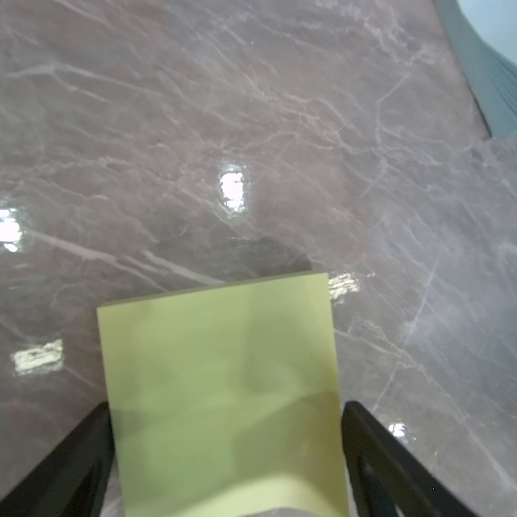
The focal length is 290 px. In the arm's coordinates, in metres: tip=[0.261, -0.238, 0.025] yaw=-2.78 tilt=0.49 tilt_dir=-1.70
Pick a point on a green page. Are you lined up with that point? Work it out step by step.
Green page: at (221, 363)
Spot straight below the gripper: (231, 417)
Error right in the picture ≈ -0.004 m
Error up in the picture ≈ 0.018 m
Picture right, in the arm's axes = (cos(yaw), sin(yaw)) = (cos(-2.78), sin(-2.78)) = (-0.935, -0.354)
Picture up, in the arm's axes = (-sin(yaw), cos(yaw)) = (0.354, -0.935)
Move = error right · picture right + error up · picture up = -0.004 · (-0.935, -0.354) + 0.018 · (0.354, -0.935) = (0.010, -0.015) m
Target = tip + move = (0.261, -0.238) + (0.010, -0.015) = (0.271, -0.253) m
Length of the move = √(0.010² + (-0.015)²) = 0.018 m
Lined up (within 0.02 m)? 0.018 < 0.02, so yes
